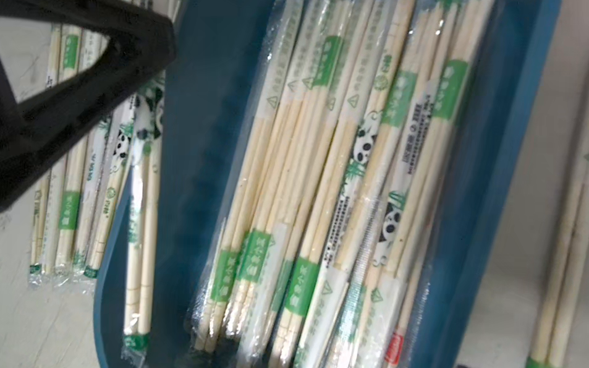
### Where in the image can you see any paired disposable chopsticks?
(338, 159)

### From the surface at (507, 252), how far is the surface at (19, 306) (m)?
0.363m

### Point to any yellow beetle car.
can't see any yellow beetle car

